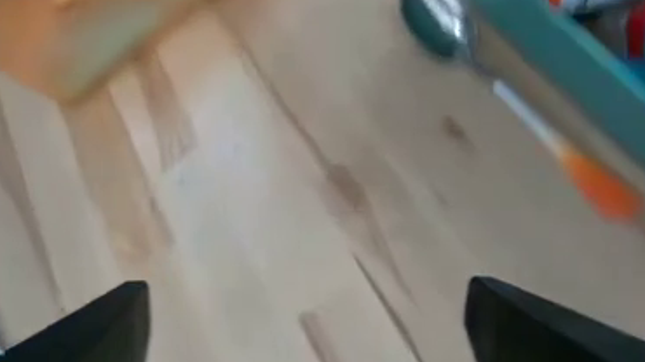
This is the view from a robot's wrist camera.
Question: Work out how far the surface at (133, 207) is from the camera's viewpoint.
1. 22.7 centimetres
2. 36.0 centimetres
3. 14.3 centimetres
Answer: 2. 36.0 centimetres

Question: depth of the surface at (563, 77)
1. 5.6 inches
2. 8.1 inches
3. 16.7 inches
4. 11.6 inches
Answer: 4. 11.6 inches

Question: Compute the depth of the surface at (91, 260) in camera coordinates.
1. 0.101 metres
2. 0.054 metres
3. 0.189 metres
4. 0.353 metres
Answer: 4. 0.353 metres

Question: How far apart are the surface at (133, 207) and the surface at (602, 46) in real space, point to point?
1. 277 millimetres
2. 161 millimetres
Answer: 1. 277 millimetres

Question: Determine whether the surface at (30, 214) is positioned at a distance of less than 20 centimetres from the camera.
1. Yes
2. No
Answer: 2. No

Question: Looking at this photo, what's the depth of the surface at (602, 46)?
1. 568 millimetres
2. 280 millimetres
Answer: 2. 280 millimetres

